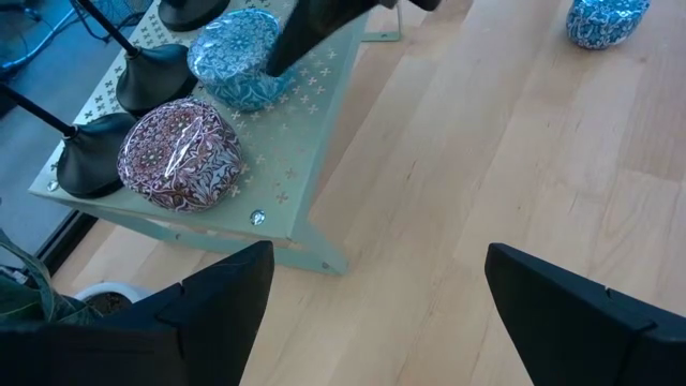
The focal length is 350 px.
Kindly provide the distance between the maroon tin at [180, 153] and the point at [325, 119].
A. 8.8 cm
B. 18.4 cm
A
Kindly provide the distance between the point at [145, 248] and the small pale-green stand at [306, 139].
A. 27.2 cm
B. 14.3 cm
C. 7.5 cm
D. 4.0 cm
A
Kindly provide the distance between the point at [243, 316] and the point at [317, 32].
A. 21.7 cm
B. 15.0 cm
B
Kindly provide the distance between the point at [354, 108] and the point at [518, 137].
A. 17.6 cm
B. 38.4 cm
A
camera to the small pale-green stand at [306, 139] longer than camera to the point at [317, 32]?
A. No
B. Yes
B
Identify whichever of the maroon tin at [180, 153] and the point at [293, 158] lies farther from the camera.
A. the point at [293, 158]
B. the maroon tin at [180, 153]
A
